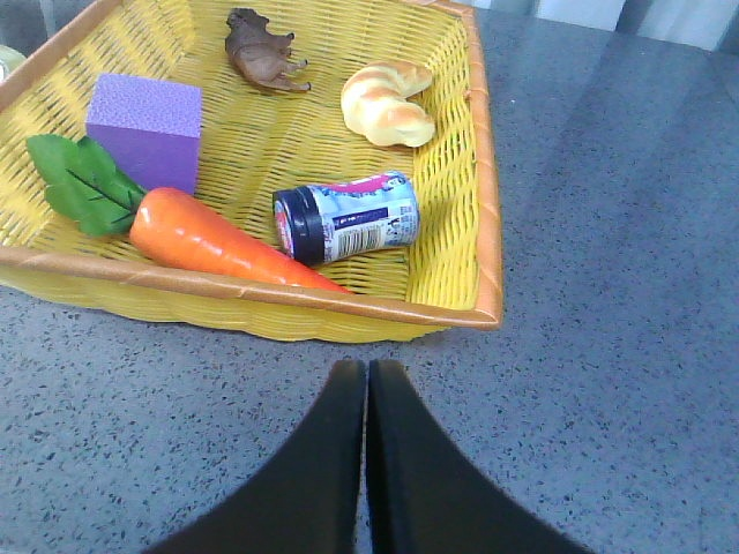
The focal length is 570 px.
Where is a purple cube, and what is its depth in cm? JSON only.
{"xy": [144, 120], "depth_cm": 32.8}
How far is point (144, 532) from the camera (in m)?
0.247
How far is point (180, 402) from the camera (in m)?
0.290
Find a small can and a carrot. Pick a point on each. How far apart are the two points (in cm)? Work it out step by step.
Small can: at (342, 219), depth ≈ 32.4 cm
Carrot: at (178, 231), depth ≈ 30.8 cm
Gap in the image plane ≈ 8.8 cm
Depth gap = 32.4 - 30.8 = 1.6 cm
Total distance = sqrt(gap in the image plane^2 + depth gap^2) = sqrt(8.8^2 + 1.6^2) = 8.9 cm
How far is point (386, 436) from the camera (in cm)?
8.3
